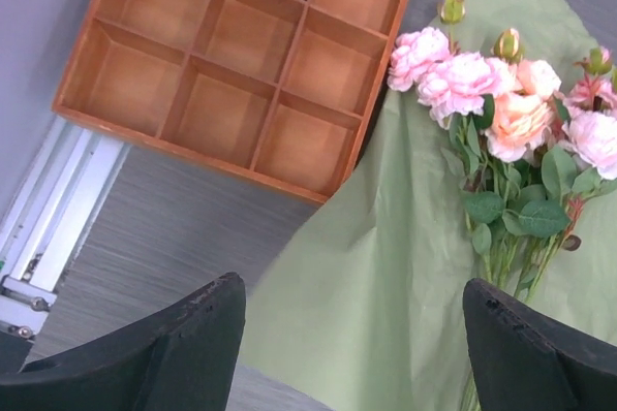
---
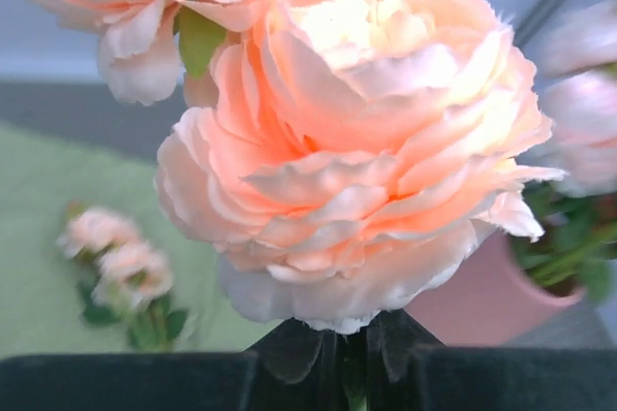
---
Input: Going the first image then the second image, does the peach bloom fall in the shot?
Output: yes
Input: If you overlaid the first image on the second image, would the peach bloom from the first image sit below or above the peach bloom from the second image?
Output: above
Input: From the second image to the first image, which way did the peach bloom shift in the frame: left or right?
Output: right
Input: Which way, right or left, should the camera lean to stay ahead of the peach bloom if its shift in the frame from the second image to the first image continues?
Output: right
